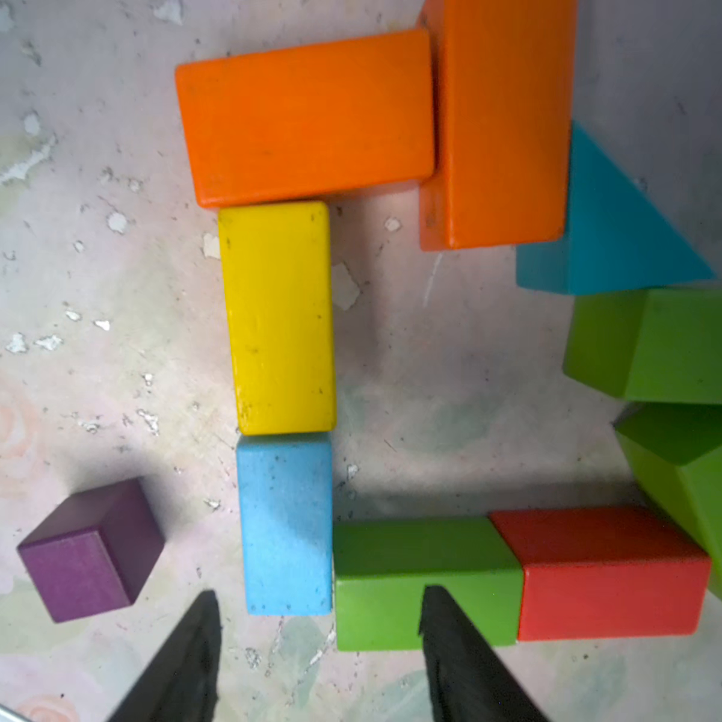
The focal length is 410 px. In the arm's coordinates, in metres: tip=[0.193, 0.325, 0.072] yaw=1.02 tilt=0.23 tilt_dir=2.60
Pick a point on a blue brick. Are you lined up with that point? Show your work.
Blue brick: at (286, 525)
Going straight down, the gripper lands at: (311, 520)
Gap right in the image ≈ -0.008 m
Gap up in the image ≈ -0.001 m
Image right, in the arm's axes = (cos(yaw), sin(yaw)) = (cos(1.02), sin(1.02)) = (0.523, 0.852)
Image up, in the arm's axes = (-sin(yaw), cos(yaw)) = (-0.852, 0.523)
Move = gap right × image right + gap up × image up = -0.008 × (0.523, 0.852) + (-0.001) × (-0.852, 0.523) = (-0.003, -0.007) m
Target = tip + move = (0.193, 0.325) + (-0.003, -0.007) = (0.190, 0.318) m
Distance to move = √((-0.003)² + (-0.007)²) = 0.008 m
Lined up (within 0.02 m)? 0.008 < 0.02, so yes
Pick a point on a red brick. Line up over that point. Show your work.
Red brick: at (605, 572)
Going straight down, the gripper lands at: (311, 520)
Gap right in the image ≈ 0.094 m
Gap up in the image ≈ -0.017 m
Image right, in the arm's axes = (cos(yaw), sin(yaw)) = (cos(1.02), sin(1.02)) = (0.523, 0.852)
Image up, in the arm's axes = (-sin(yaw), cos(yaw)) = (-0.852, 0.523)
Move = gap right × image right + gap up × image up = 0.094 × (0.523, 0.852) + (-0.017) × (-0.852, 0.523) = (0.064, 0.071) m
Target = tip + move = (0.193, 0.325) + (0.064, 0.071) = (0.257, 0.396) m
Distance to move = √(0.064² + 0.071²) = 0.096 m
Lined up already (within 0.02 m)? 0.096 ≥ 0.02, so no
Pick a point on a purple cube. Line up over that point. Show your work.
Purple cube: at (92, 549)
Going straight down, the gripper lands at: (311, 520)
Gap right in the image ≈ -0.067 m
Gap up in the image ≈ -0.009 m
Image right, in the arm's axes = (cos(yaw), sin(yaw)) = (cos(1.02), sin(1.02)) = (0.523, 0.852)
Image up, in the arm's axes = (-sin(yaw), cos(yaw)) = (-0.852, 0.523)
Move = gap right × image right + gap up × image up = -0.067 × (0.523, 0.852) + (-0.009) × (-0.852, 0.523) = (-0.027, -0.062) m
Target = tip + move = (0.193, 0.325) + (-0.027, -0.062) = (0.166, 0.263) m
Distance to move = √((-0.027)² + (-0.062)²) = 0.068 m
Lined up already (within 0.02 m)? 0.068 ≥ 0.02, so no
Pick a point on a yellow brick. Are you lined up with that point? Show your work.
Yellow brick: at (278, 319)
Going straight down, the gripper lands at: (311, 520)
Gap right in the image ≈ -0.009 m
Gap up in the image ≈ 0.058 m
Image right, in the arm's axes = (cos(yaw), sin(yaw)) = (cos(1.02), sin(1.02)) = (0.523, 0.852)
Image up, in the arm's axes = (-sin(yaw), cos(yaw)) = (-0.852, 0.523)
Move = gap right × image right + gap up × image up = -0.009 × (0.523, 0.852) + 0.058 × (-0.852, 0.523) = (-0.054, 0.023) m
Target = tip + move = (0.193, 0.325) + (-0.054, 0.023) = (0.139, 0.348) m
Distance to move = √((-0.054)² + 0.023²) = 0.059 m
Lined up (within 0.02 m)? 0.059 ≥ 0.02, so no
